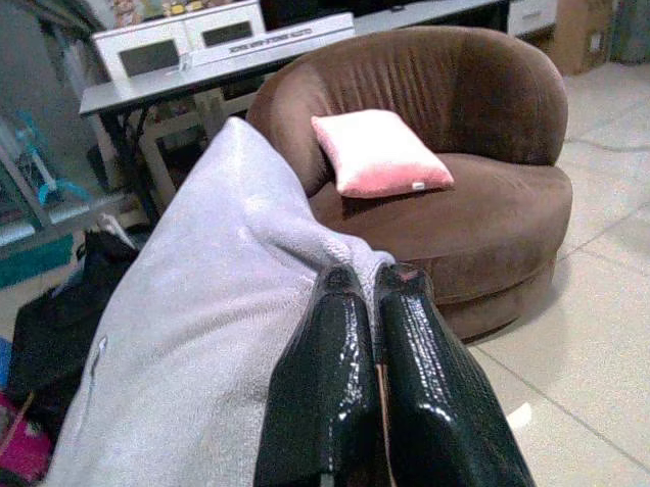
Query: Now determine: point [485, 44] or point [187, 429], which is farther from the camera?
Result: Point [485, 44] is the farther one.
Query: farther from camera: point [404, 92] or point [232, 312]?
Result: Point [404, 92], I'd say.
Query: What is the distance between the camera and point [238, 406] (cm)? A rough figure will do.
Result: Approximately 9 centimeters.
